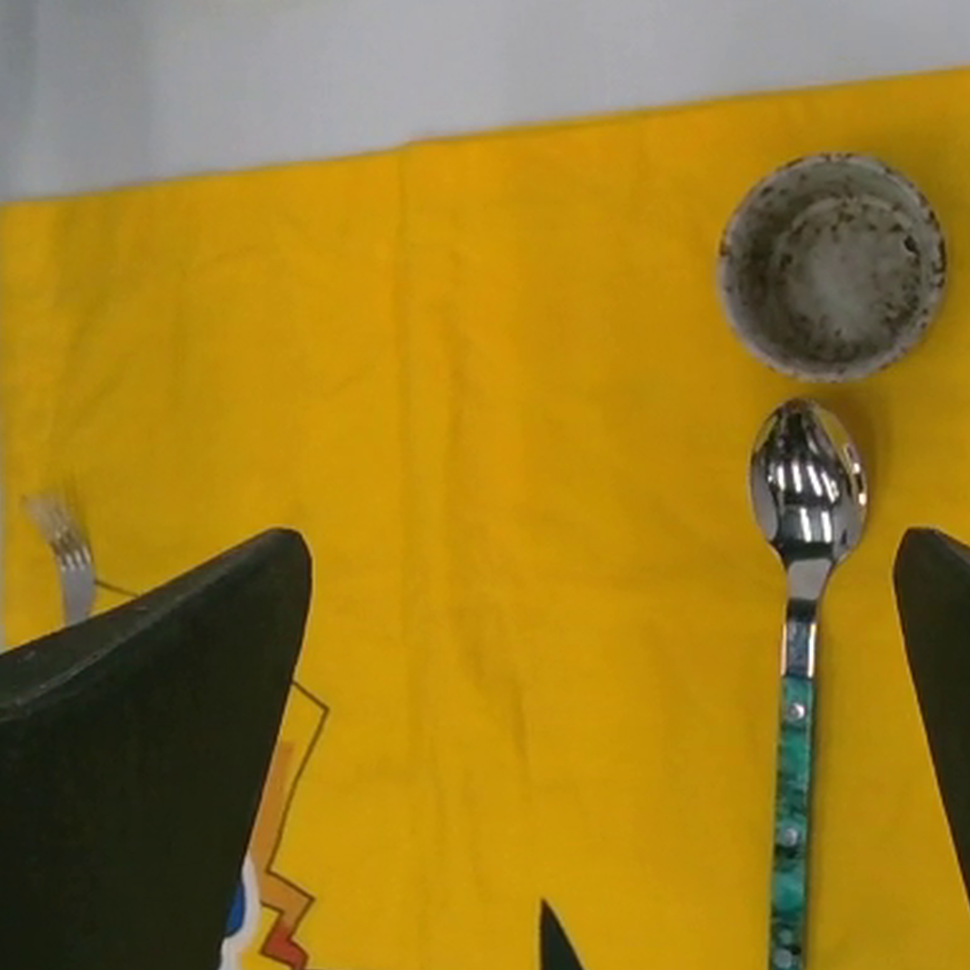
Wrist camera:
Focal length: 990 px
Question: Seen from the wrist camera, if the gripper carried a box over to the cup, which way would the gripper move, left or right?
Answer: right

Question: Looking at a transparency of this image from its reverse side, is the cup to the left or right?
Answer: left

